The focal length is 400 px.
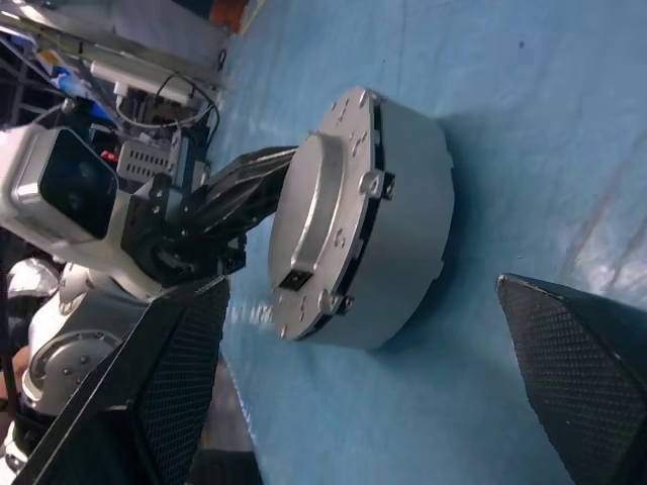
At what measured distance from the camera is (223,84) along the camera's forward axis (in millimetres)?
773

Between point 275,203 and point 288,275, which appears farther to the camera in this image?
point 275,203

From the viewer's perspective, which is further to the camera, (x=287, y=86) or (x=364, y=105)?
(x=287, y=86)

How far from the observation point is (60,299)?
24.3 centimetres

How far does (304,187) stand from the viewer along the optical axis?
139mm

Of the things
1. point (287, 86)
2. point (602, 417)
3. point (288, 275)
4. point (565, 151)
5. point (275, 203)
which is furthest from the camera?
point (287, 86)

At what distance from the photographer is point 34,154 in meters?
0.16

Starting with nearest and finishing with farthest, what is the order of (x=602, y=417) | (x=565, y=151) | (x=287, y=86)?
(x=602, y=417) < (x=565, y=151) < (x=287, y=86)

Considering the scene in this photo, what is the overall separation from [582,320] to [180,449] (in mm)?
73

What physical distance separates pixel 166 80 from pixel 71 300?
64.9 centimetres

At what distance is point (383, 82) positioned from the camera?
21.3cm

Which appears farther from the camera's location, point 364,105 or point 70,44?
point 70,44

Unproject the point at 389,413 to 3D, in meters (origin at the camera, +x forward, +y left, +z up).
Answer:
(0.150, -0.027, -0.065)

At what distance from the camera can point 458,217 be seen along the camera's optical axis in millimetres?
139

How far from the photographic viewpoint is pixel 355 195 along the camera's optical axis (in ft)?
0.39

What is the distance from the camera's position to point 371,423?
15.9cm

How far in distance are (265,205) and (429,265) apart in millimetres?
84

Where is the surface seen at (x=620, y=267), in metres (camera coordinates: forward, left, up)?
(0.093, -0.071, -0.006)

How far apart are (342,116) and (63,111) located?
138 mm

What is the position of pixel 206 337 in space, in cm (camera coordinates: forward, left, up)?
(8.2, 2.3, -2.0)

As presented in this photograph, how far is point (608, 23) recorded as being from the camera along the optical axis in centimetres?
10.6

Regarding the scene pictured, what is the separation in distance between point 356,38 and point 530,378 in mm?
238

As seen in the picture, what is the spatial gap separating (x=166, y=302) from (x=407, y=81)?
0.528ft
